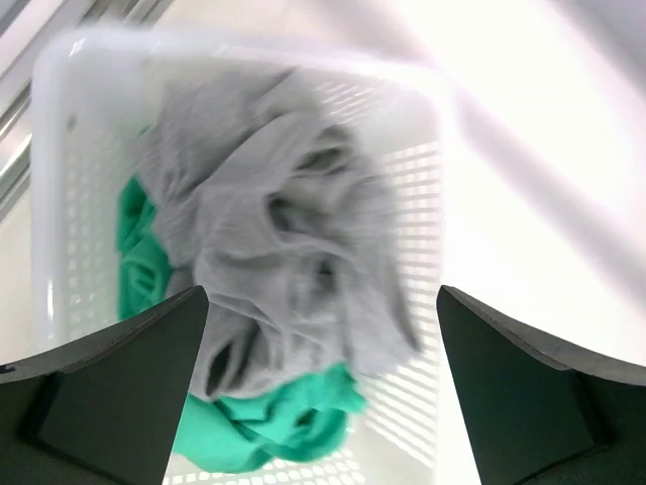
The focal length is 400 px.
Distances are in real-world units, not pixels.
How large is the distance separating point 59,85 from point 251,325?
0.174 meters

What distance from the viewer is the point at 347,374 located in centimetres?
30.0

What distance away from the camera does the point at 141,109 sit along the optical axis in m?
0.276

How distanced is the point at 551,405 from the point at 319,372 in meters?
0.221

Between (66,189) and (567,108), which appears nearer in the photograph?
(66,189)

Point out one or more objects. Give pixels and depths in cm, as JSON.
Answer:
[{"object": "basket", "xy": [56, 202], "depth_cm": 22.1}]

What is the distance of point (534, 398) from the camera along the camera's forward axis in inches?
3.20

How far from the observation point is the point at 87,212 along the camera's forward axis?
0.243 m

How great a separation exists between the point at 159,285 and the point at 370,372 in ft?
0.491

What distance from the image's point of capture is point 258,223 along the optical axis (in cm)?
20.0

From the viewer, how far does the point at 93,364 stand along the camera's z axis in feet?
0.257

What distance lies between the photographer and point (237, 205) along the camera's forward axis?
20.3 cm

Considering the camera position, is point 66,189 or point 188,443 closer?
point 66,189

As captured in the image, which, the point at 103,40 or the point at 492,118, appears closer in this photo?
the point at 103,40

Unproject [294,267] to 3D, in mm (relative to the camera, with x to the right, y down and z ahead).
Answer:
(-17, 10, 215)

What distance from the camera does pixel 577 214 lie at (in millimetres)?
471

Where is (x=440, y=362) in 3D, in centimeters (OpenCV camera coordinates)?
(8.6, 8.5, 29.5)

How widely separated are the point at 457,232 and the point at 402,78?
0.193 meters
